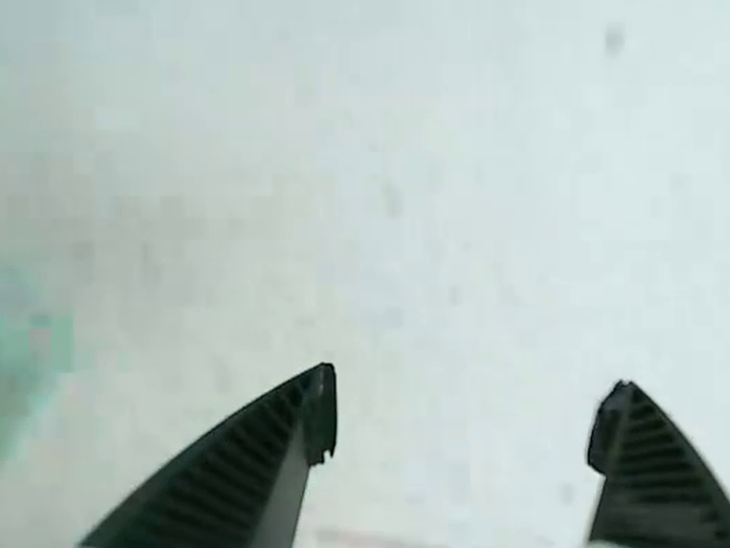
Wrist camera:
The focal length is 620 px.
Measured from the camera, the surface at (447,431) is 31 cm away.
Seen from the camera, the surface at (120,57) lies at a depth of 34 cm.
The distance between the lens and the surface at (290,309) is 32 cm.
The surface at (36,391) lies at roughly 31 cm from the camera.
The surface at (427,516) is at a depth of 30 cm.
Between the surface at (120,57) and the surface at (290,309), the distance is 16 cm.
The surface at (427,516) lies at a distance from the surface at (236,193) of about 19 cm.
